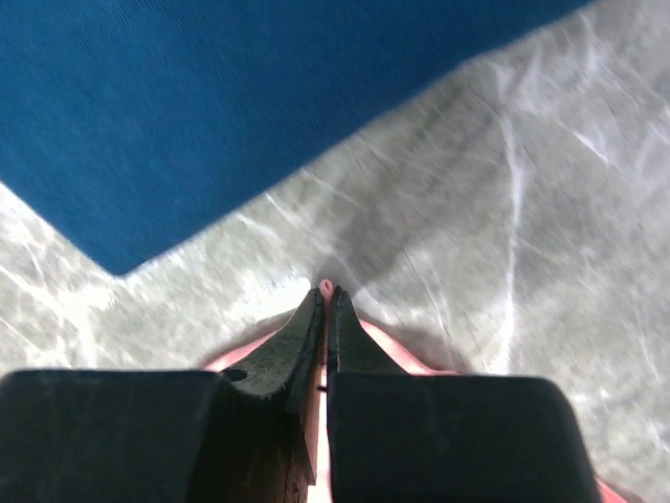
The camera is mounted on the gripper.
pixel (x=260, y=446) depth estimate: 5.1 cm
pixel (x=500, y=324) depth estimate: 15.9 cm
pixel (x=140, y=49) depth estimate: 8.1 cm
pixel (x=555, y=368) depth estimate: 17.1 cm
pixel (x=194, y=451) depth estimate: 3.1 cm
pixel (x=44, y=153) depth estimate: 9.2 cm
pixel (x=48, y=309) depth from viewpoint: 15.8 cm
